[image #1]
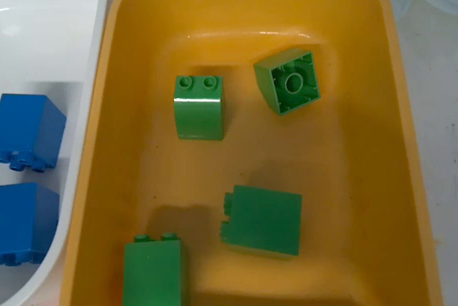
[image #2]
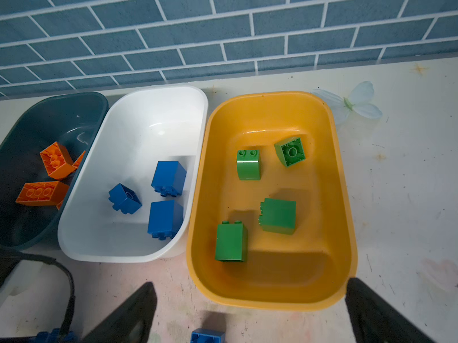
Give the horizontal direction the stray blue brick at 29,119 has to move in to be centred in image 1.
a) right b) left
a)
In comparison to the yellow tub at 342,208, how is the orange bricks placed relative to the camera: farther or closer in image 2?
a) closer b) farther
b)
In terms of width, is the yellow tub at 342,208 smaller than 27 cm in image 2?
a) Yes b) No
a)
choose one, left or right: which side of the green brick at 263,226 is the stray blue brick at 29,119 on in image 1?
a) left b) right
a)
